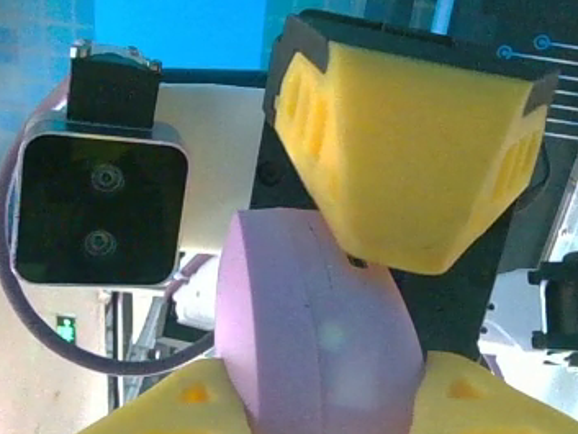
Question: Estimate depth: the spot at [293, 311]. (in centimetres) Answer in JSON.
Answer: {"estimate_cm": 8.6}

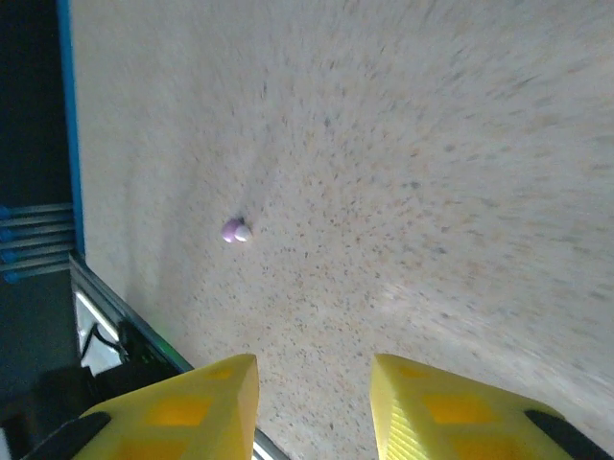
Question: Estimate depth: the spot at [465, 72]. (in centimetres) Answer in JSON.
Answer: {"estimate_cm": 18.0}

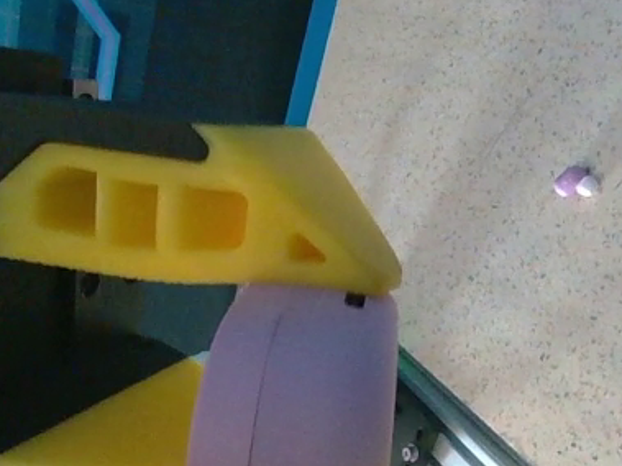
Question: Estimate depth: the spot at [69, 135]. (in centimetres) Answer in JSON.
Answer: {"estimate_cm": 9.8}

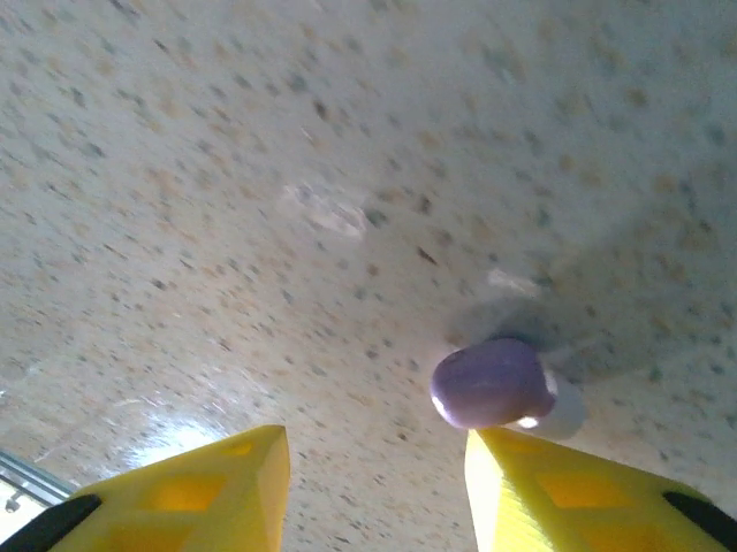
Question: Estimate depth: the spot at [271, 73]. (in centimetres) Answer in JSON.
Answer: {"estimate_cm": 7.7}

